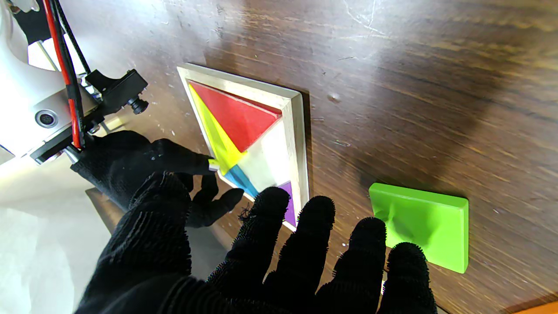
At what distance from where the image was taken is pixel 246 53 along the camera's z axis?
17.3 centimetres

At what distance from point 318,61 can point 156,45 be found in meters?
0.232

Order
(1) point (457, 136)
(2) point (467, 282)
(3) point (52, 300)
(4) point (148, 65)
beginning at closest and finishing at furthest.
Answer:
(1) point (457, 136), (2) point (467, 282), (4) point (148, 65), (3) point (52, 300)

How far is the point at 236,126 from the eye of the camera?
22.5cm

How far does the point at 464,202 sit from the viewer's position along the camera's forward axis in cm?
11.4

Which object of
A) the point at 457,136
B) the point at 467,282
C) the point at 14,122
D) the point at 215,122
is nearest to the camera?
the point at 457,136

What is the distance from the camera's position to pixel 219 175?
35.7cm

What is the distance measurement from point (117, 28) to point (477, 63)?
0.428 meters

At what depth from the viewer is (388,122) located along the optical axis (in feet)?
0.405

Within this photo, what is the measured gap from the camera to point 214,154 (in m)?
0.313

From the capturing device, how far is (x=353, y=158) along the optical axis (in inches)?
6.12

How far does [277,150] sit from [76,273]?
2.343 feet

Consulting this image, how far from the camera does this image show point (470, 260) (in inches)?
5.28

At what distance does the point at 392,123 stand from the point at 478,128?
0.035 metres

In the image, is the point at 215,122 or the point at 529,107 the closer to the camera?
the point at 529,107

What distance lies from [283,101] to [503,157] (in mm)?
115

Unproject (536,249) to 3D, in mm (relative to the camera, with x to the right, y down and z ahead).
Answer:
(120, 37, 105)

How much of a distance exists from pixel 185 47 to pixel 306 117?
0.493 feet

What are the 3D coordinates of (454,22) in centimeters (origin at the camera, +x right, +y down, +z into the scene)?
(6.5, -5.1, 8.4)

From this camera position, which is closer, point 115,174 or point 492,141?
point 492,141

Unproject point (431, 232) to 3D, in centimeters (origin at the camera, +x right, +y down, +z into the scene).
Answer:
(8.9, 3.7, 13.3)

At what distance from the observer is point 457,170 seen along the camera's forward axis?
11.2 cm

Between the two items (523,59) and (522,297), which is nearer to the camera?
(523,59)
